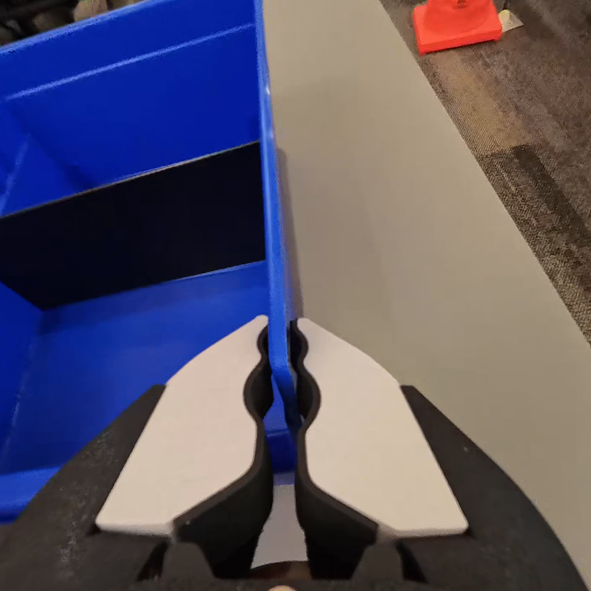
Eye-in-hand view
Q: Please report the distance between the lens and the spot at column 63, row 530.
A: 2.2 inches.
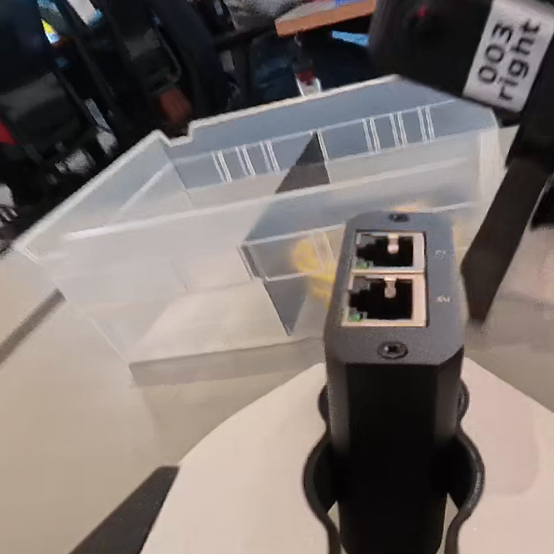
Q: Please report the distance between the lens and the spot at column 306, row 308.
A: 14.5 inches.
